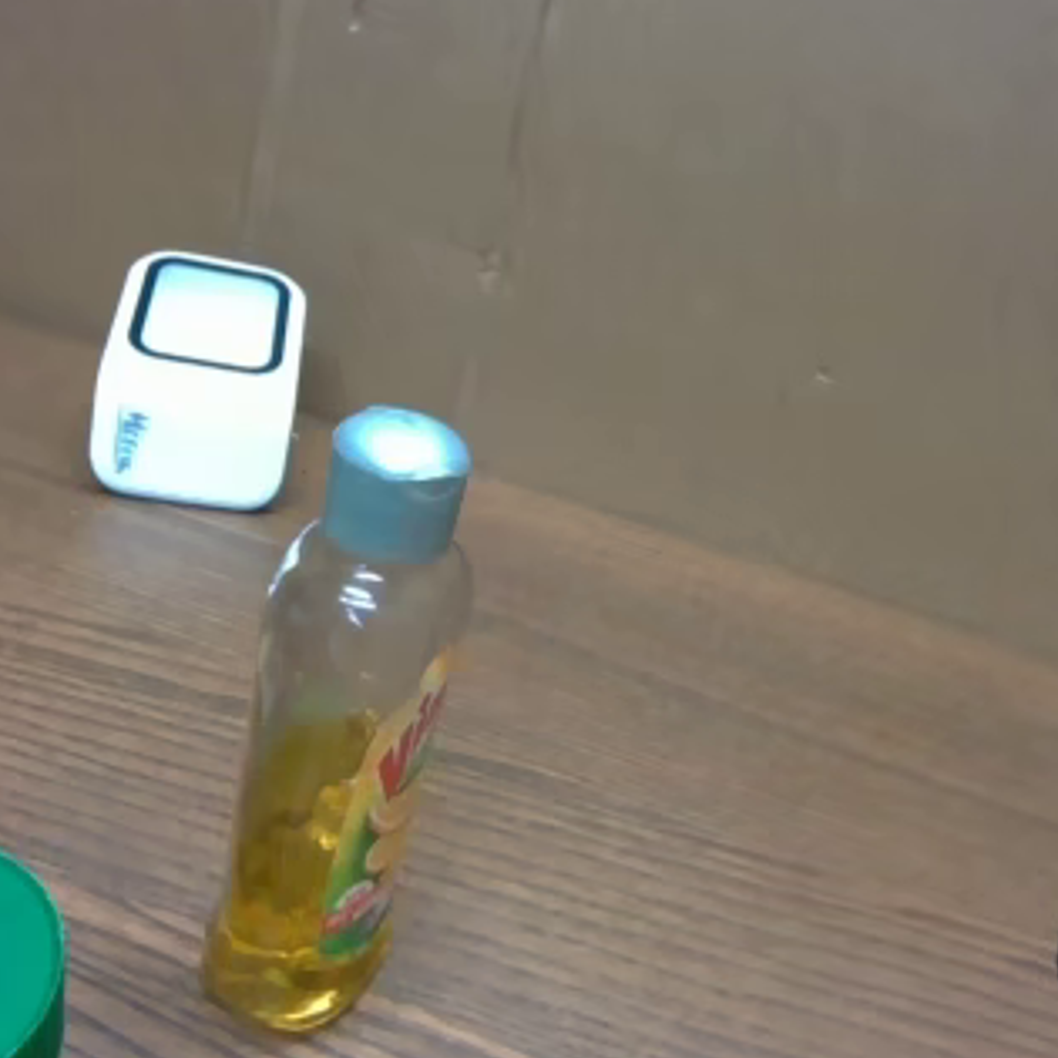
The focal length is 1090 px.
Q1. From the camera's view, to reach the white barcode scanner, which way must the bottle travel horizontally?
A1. Left.

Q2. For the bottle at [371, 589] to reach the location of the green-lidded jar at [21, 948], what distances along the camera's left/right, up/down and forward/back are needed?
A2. Left by 0.055 m, then down by 0.061 m, then back by 0.046 m.

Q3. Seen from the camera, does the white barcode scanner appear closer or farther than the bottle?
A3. Farther.

